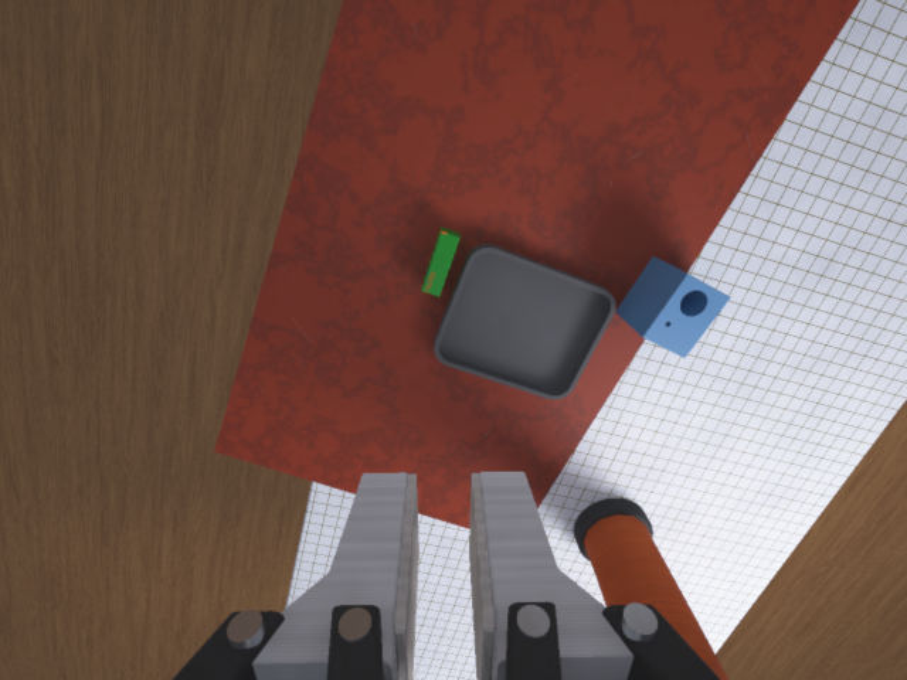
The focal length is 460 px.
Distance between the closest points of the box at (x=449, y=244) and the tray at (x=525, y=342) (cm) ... 1.3 cm
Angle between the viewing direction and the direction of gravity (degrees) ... 23 deg
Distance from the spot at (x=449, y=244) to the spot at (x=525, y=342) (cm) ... 12.8 cm
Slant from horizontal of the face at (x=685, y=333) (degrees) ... 0 deg
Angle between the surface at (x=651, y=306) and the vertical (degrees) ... 0 deg
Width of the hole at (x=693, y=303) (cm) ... 2.3 cm
